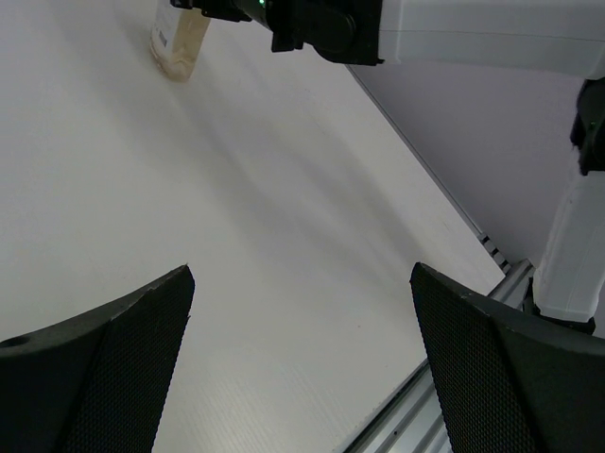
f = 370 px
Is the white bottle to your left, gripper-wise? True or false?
true

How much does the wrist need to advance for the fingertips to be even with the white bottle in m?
0.395m

